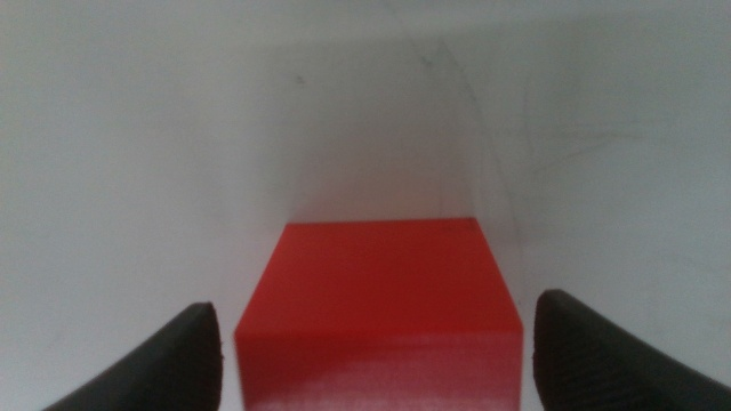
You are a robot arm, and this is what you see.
To point right at the red cube at (383, 303), the image-frame shift for the gripper is up.
